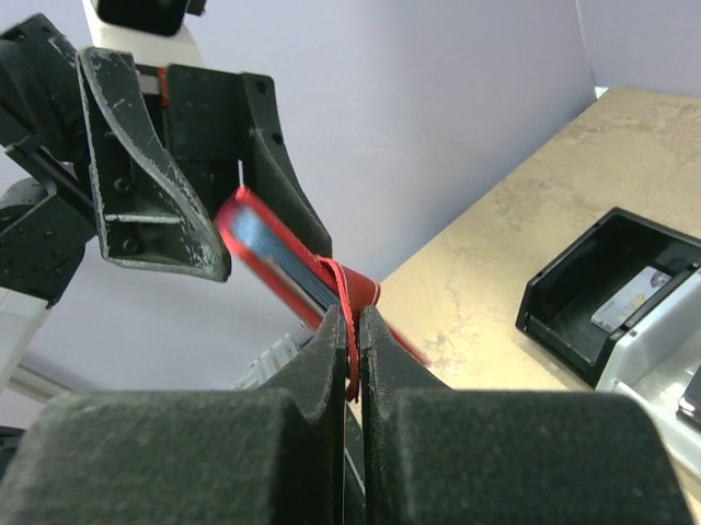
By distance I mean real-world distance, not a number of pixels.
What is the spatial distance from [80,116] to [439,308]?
52.1cm

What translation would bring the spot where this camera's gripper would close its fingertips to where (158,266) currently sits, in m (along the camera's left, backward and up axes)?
(0.093, -0.053, 0.017)

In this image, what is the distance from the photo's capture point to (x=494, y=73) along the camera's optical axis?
713 mm

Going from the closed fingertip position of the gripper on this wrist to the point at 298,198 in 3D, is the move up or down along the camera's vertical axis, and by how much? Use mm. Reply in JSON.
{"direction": "up", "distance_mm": 52}

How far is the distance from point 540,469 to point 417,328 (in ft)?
2.090

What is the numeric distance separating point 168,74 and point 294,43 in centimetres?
41.1

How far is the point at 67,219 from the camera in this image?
26.8 cm

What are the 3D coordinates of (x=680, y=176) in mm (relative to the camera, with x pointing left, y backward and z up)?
(-438, -575, 124)

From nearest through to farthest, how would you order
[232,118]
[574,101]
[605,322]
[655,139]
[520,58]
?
[232,118], [605,322], [655,139], [520,58], [574,101]

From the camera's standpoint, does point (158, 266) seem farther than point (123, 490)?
Yes

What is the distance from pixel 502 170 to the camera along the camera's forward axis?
2.642 ft

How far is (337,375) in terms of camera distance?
88 mm

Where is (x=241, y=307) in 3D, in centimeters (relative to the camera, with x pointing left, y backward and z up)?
(19.8, -73.4, -6.8)

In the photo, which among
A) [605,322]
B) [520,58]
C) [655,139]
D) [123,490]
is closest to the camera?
[123,490]

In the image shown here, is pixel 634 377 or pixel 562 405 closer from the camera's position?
pixel 562 405

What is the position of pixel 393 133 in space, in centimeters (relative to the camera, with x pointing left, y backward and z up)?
(-5.8, -69.3, 21.7)

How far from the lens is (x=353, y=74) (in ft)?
2.060

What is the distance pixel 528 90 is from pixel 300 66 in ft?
1.355

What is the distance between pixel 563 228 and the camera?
2.058ft

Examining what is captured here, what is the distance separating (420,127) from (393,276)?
0.255 meters

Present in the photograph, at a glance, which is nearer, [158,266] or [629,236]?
[158,266]

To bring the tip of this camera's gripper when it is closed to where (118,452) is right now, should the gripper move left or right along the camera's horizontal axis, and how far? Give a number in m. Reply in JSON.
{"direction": "left", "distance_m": 0.017}

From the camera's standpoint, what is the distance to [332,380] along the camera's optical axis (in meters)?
0.085

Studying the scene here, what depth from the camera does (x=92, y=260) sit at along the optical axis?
605 mm

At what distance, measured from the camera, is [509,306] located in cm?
59.5

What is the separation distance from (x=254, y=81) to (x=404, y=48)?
1.531 ft

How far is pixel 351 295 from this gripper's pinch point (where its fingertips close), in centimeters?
0.9
